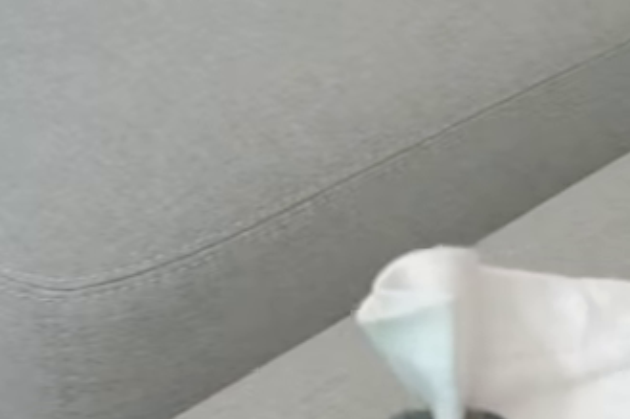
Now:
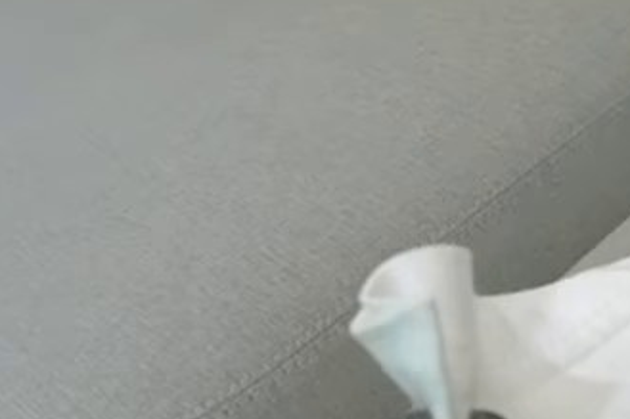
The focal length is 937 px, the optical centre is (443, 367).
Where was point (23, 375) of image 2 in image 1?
out of view
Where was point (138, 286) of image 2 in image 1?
[104, 120]
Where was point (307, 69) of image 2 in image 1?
out of view
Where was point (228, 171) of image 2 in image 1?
[221, 19]
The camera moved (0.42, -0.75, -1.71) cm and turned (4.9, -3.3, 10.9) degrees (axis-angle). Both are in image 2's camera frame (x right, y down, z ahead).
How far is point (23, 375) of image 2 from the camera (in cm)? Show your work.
Same point in image 1: out of view, so can't triangulate
Estimated depth ≈ 46.3 cm
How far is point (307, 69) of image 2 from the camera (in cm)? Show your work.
Same point in image 1: out of view, so can't triangulate
Estimated depth ≈ 58.6 cm
